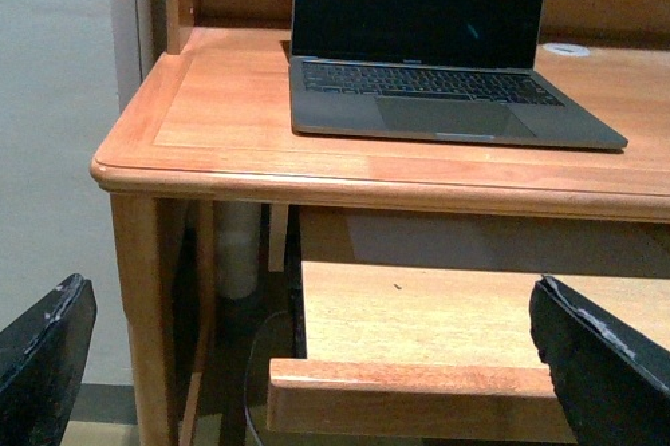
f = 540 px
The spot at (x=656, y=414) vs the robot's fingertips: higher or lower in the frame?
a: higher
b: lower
b: lower
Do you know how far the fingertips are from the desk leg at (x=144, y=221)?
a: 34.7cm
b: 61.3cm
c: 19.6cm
a: 34.7cm
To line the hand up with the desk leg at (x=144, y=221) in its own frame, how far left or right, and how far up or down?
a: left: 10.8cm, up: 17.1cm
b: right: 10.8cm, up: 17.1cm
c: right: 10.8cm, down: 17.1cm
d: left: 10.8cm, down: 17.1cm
d: left: 10.8cm, down: 17.1cm
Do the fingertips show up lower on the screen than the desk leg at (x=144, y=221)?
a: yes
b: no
a: yes
